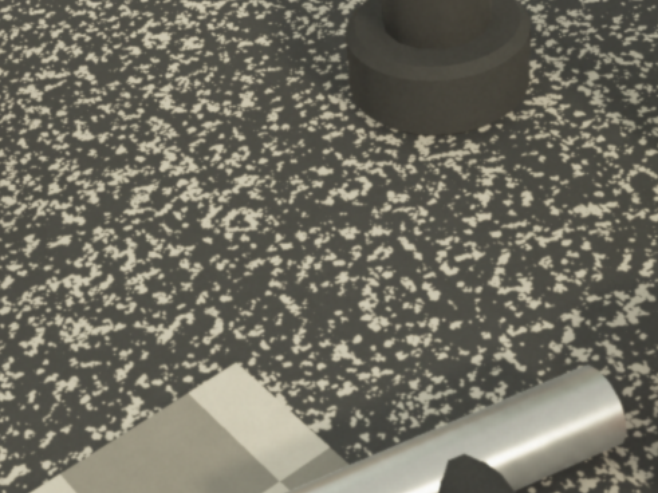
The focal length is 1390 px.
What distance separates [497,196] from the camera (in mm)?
547

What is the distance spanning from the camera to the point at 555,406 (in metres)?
0.429

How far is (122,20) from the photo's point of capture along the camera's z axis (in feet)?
2.188

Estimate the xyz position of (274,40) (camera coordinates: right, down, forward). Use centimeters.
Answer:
(-2.5, -9.5, 64.2)

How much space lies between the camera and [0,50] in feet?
2.156

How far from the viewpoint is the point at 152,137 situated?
0.595 metres

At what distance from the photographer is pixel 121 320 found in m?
0.512

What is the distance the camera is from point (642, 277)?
507mm

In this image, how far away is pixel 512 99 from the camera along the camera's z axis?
57.7cm

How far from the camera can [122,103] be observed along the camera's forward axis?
24.23 inches
